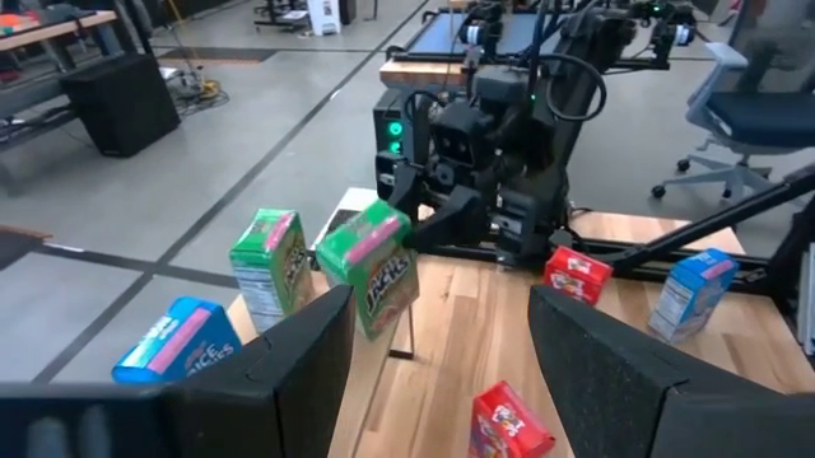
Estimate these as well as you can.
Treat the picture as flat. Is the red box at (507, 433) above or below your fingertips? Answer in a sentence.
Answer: In the picture, the red box at (507, 433) is below the fingertips.
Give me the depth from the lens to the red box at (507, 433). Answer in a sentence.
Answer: The red box at (507, 433) appears at a camera distance of 375 mm.
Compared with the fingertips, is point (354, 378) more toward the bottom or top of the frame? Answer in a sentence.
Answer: Point (354, 378) is nearer the bottom of the frame than the fingertips.
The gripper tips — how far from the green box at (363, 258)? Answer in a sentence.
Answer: The straight-line distance between the gripper tips and the green box at (363, 258) is 226 mm.
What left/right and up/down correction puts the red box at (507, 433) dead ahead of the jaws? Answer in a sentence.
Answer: Before approaching the red box at (507, 433), the arm must first move 78 mm to the right and 245 mm down.
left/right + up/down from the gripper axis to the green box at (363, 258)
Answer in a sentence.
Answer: To line the gripper up with the green box at (363, 258) in its own frame, it should move 48 mm to the left and 77 mm down.
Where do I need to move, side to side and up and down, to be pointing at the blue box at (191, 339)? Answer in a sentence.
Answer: Lining the jaws up with the blue box at (191, 339) requires a translation of 167 mm to the left and 117 mm down.
